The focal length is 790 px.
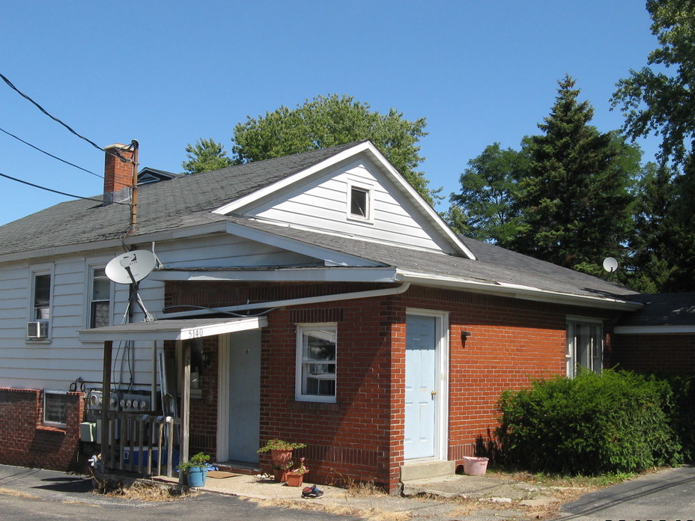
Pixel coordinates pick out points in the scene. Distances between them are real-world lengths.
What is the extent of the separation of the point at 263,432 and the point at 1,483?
4.95 meters

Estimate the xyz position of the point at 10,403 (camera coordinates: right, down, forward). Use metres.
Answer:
(-6.76, 2.88, 15.87)

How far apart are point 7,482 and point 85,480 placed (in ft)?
4.79

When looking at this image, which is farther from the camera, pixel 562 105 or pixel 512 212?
pixel 512 212

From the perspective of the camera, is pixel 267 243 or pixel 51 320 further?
pixel 51 320

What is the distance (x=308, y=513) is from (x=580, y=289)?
31.6 ft

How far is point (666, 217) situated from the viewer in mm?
37841

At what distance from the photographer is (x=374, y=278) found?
34.6 feet

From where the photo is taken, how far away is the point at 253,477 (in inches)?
474

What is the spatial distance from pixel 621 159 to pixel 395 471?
144 feet

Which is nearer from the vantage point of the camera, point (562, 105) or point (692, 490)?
point (692, 490)

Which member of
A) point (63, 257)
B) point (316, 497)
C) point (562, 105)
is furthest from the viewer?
point (562, 105)

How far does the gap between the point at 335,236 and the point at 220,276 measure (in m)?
3.61

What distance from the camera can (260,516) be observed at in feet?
31.2

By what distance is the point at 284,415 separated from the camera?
11.9 metres

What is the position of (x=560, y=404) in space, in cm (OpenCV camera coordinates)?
(333, 225, 1238)

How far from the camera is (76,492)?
12.1 meters

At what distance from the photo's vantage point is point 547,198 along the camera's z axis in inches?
1525

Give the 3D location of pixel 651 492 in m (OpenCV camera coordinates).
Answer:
(4.17, 3.19, 10.89)

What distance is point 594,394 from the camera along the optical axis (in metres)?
12.3

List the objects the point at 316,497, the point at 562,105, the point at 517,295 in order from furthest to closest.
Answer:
the point at 562,105
the point at 517,295
the point at 316,497

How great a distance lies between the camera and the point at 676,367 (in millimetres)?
16831

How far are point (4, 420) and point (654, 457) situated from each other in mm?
12396
